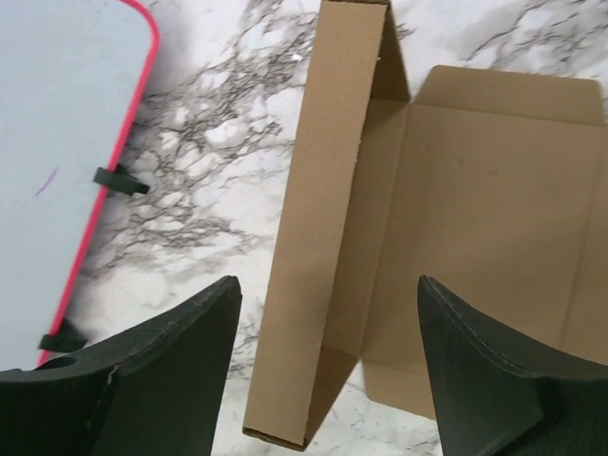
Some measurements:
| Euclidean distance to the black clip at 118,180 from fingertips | 26.1 cm |
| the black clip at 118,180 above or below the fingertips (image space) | Above |
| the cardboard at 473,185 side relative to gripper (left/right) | Right |
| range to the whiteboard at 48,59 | 29.4 cm |
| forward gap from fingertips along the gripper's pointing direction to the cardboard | 12.8 cm |
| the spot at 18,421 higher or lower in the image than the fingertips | Lower |
